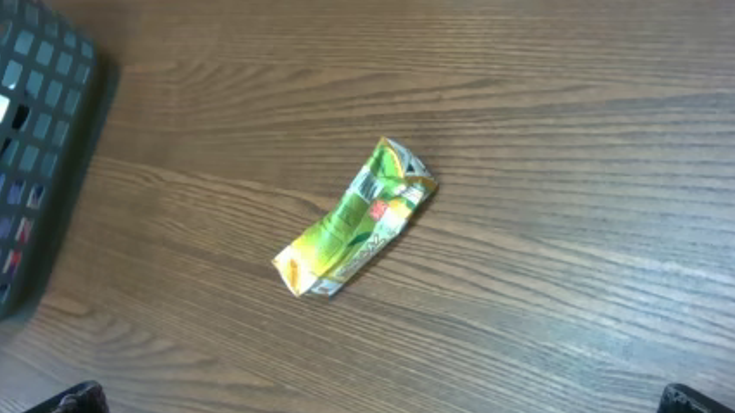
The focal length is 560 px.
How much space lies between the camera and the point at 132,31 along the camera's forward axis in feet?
2.249

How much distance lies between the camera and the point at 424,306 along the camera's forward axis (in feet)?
1.402

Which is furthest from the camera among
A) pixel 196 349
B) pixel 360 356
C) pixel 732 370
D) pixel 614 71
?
pixel 196 349

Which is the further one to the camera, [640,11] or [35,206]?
[35,206]

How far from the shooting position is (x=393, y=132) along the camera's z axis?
479 mm

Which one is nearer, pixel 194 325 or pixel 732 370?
pixel 732 370

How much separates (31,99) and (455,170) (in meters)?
0.442

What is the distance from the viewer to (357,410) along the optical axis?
1.415ft

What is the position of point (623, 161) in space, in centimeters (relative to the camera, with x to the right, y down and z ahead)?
(17.9, -3.1, 38.6)

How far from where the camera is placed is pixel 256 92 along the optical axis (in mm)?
564

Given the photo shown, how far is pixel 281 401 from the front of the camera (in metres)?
0.464

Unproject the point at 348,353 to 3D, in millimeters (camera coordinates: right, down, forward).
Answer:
(-15, 117, 446)

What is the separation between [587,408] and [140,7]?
653 mm

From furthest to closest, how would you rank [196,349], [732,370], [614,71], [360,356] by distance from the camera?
[196,349], [360,356], [614,71], [732,370]

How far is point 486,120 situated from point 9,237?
49.5 centimetres

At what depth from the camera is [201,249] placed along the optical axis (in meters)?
0.546

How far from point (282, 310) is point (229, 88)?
0.243m

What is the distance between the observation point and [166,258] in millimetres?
564

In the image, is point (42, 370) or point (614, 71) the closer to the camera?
point (614, 71)

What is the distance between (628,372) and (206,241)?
0.382 m

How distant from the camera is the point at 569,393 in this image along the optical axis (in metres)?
0.366

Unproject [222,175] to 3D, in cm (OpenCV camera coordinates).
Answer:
(-14.3, -3.1, 55.7)

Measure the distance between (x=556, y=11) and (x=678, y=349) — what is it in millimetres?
265
